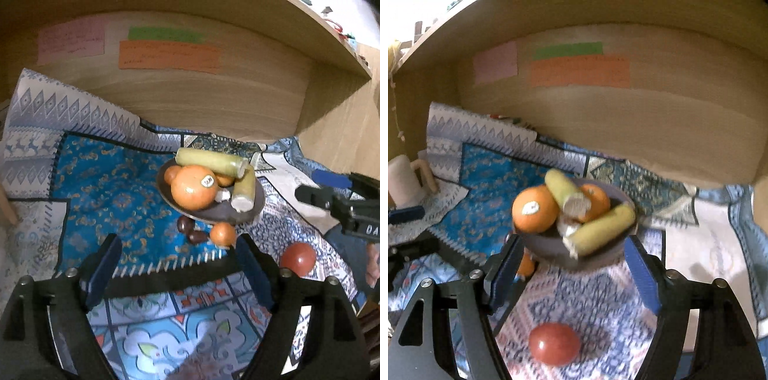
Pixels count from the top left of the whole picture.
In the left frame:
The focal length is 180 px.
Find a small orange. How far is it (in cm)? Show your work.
Pixel: (223, 233)
Opposite edges: (218, 246), (228, 223)
Span in the image = √((228 - 218)² + (246 - 223)²) = 25 px
Physical span ≈ 3.2 cm
Distance from the camera = focal length × physical span / span in the image = 180 × 3.2 / 25 = 23.0 cm
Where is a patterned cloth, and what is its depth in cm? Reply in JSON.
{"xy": [97, 181], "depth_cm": 28.1}
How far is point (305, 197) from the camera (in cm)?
14.0
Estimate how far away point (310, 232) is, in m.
0.241
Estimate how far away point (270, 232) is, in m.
0.243
